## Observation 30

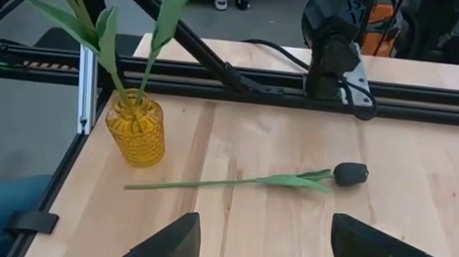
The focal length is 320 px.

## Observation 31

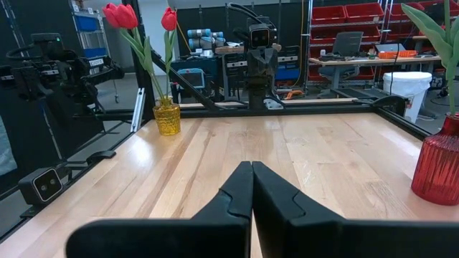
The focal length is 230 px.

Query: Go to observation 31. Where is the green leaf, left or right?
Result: right
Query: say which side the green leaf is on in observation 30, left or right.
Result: left
